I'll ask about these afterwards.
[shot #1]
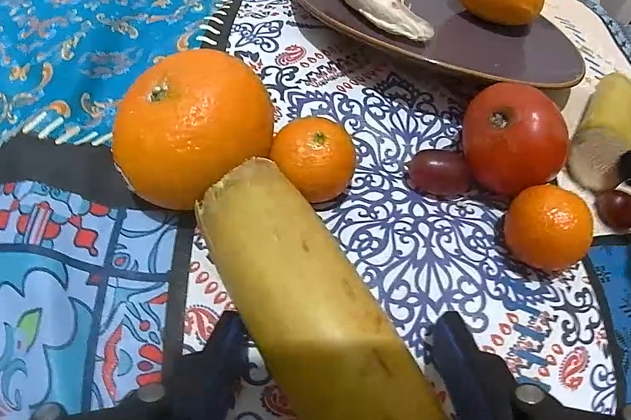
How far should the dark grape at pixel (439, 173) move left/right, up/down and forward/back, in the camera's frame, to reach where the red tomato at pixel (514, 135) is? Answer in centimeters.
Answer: right by 2.6 cm, up by 1.4 cm, back by 1.8 cm
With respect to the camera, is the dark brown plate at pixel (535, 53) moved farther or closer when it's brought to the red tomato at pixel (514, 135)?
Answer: closer
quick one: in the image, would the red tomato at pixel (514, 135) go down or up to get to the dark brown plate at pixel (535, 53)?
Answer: up
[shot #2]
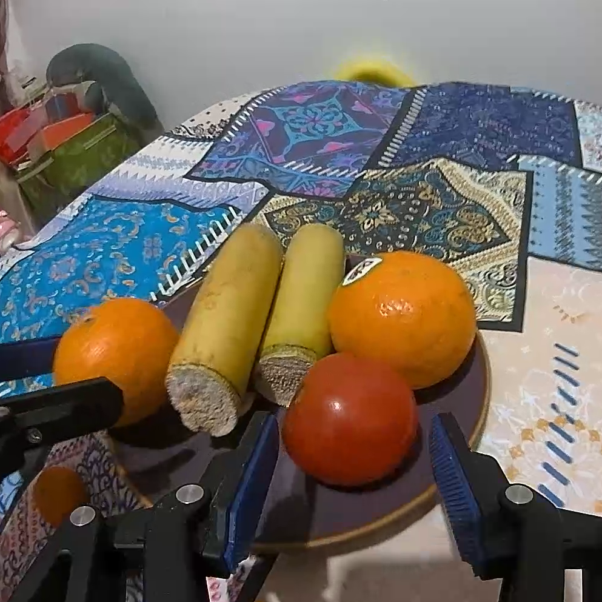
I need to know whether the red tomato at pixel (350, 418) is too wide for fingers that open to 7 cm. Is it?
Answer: no
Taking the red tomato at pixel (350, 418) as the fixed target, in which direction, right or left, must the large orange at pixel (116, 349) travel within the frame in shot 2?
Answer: right
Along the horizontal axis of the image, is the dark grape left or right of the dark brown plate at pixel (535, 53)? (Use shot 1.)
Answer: left
